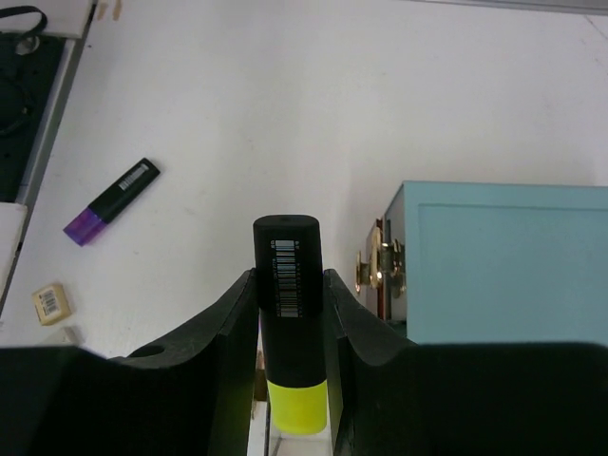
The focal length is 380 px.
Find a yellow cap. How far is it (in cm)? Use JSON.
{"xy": [298, 408], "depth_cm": 16.0}
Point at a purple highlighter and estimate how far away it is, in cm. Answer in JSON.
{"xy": [110, 203], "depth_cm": 36.2}
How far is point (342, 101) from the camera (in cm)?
40.1
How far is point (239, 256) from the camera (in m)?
0.36
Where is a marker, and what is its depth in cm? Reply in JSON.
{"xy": [286, 239], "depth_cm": 13.1}
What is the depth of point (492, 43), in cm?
41.6
